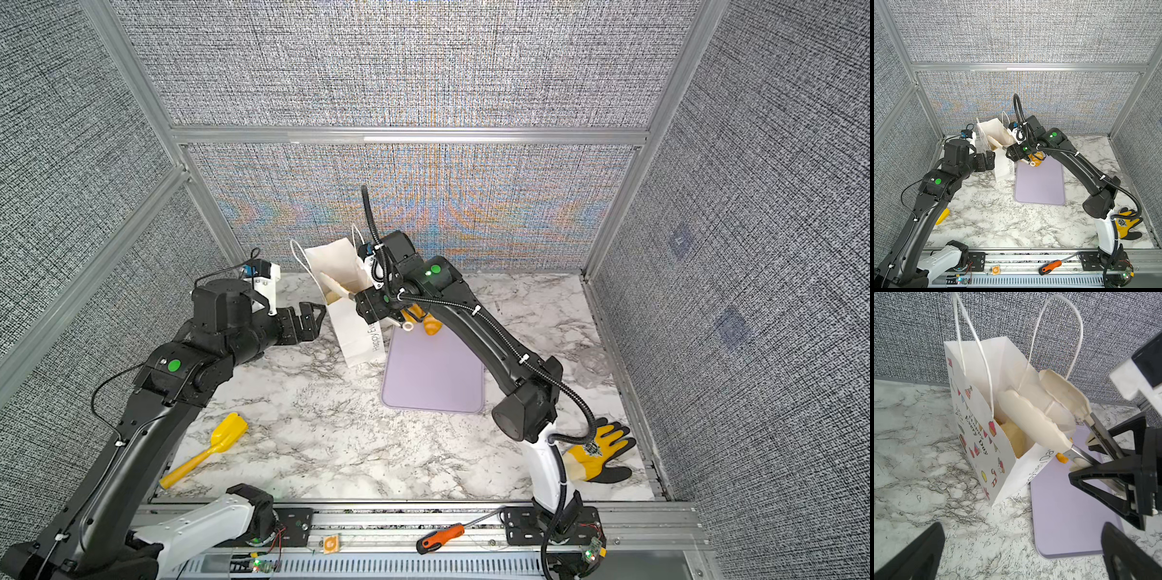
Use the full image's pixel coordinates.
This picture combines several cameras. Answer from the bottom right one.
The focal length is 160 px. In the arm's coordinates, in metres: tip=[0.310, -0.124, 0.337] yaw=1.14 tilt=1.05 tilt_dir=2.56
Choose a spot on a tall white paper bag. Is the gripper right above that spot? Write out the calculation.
Tall white paper bag: at (983, 431)
Where the gripper would land: (980, 544)
Offset right in the image ≈ -0.028 m
Offset up in the image ≈ 0.133 m
Image right, in the arm's axes = (cos(yaw), sin(yaw)) = (cos(1.14), sin(1.14)) = (0.418, 0.909)
Image up, in the arm's axes = (-sin(yaw), cos(yaw)) = (-0.909, 0.418)
Move = offset right · image right + offset up · image up = -0.028 · (0.418, 0.909) + 0.133 · (-0.909, 0.418) = (-0.133, 0.030) m
New position = tip + move = (0.310, -0.124) + (-0.133, 0.030) = (0.177, -0.094) m
Distance to move = √((-0.133)² + 0.030²) = 0.136 m
Lined up (within 0.02 m)? 0.136 ≥ 0.02, so no
